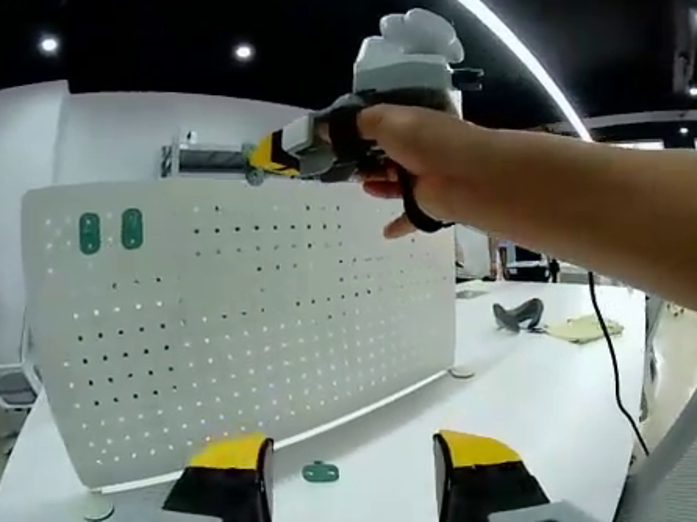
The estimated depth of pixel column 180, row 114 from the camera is 97.0 inches.
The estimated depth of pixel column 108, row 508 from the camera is 8.8 inches.
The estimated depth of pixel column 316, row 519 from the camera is 10.5 inches.
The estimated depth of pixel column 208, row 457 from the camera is 3.2 inches.
